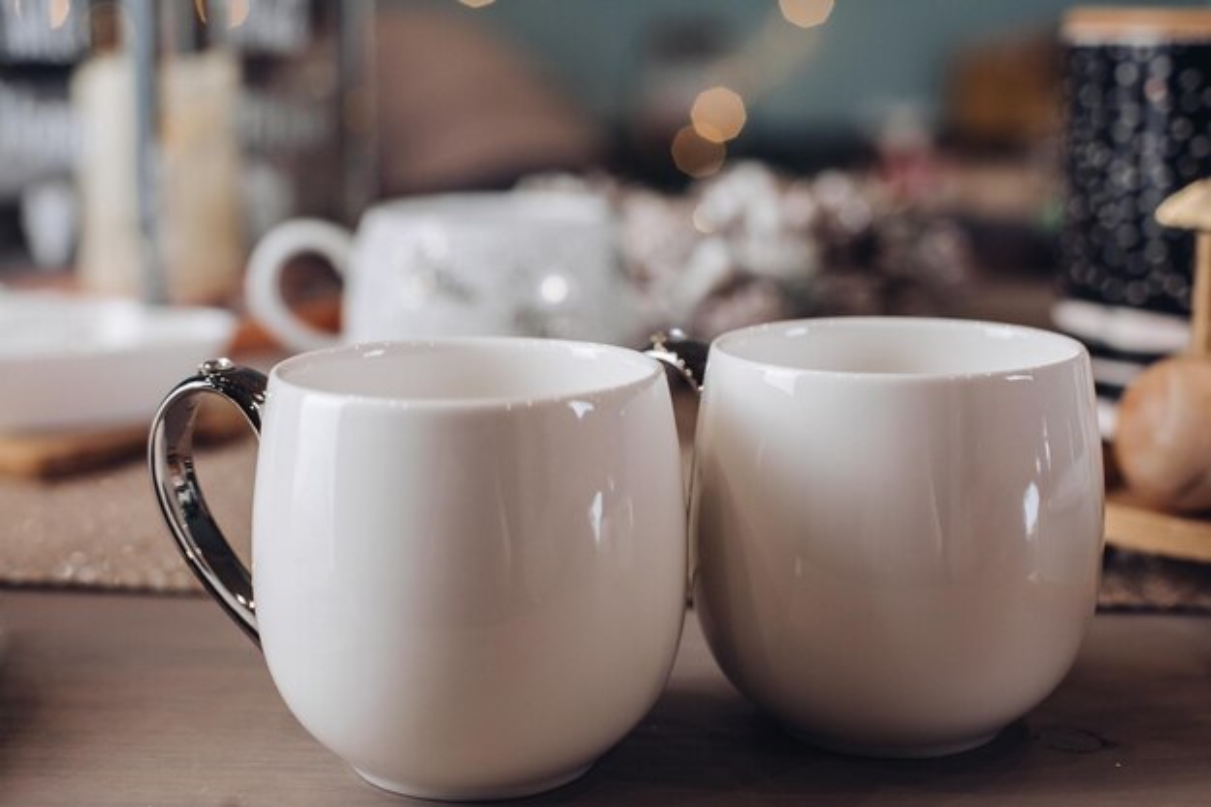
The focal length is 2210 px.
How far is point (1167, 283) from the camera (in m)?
0.727
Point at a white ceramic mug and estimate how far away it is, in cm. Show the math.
Pixel: (451, 552)
Edges: (153, 424), (676, 649)
Span in pixels = √((676 - 153)² + (649 - 424)²) = 569 px
Real span ≈ 11.9 cm
Distance from the camera = focal length · real span / span in pixels = 2210 · 11.9 / 569 = 46.2 cm
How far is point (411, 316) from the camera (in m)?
0.756
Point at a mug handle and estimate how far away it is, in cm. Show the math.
Pixel: (188, 490)
Edges: (198, 368), (248, 637)
Span in pixels = √((248 - 198)² + (637 - 368)²) = 274 px
Real span ≈ 6.4 cm
Distance from the camera = focal length · real span / span in pixels = 2210 · 6.4 / 274 = 51.6 cm
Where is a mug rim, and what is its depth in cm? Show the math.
Pixel: (471, 403)
Edges: (269, 376), (660, 372)
Span in pixels = √((660 - 269)² + (376 - 372)²) = 391 px
Real span ≈ 8.5 cm
Distance from the camera = focal length · real span / span in pixels = 2210 · 8.5 / 391 = 48.0 cm
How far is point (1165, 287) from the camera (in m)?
0.728
